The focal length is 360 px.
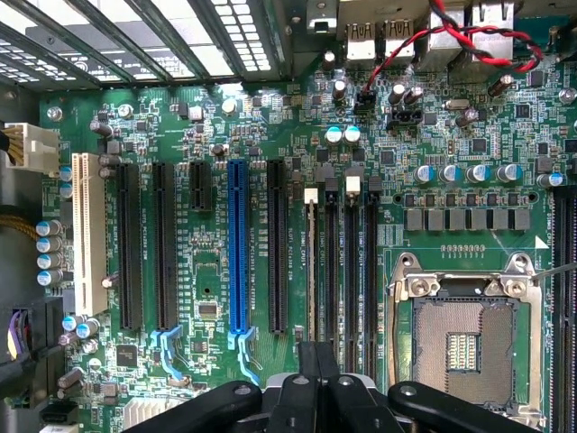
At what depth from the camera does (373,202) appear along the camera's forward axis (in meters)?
0.17

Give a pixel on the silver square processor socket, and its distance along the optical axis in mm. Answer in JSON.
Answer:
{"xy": [464, 339], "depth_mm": 181}

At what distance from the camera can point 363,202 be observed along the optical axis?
18.4 cm

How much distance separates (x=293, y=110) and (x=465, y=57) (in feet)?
0.28

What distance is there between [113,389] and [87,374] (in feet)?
0.06

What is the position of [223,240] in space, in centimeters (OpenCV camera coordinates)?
(-3.5, 1.1, 19.3)

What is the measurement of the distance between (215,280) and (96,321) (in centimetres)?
7.3

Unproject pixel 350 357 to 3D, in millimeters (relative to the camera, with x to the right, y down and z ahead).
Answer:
(33, 72, 186)

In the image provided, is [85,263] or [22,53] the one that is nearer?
[22,53]

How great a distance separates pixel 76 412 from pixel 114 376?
3.0 cm

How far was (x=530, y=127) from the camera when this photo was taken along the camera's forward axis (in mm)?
177

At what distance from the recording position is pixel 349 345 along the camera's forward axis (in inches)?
7.33

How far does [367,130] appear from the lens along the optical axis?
7.27 inches

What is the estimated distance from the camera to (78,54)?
159 millimetres

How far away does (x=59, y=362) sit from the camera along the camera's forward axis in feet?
0.65

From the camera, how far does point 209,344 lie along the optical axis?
7.68 inches
